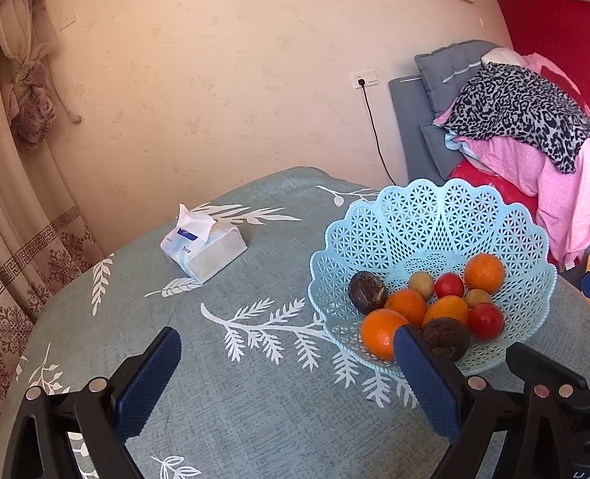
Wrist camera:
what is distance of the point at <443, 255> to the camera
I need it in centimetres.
24.8 centimetres
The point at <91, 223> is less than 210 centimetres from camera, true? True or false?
True
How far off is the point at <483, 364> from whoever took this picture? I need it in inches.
4.5 inches
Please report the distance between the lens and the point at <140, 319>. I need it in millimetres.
315 millimetres
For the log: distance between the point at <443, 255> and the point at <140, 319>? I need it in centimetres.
38.9 centimetres
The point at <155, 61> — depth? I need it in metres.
0.822 metres
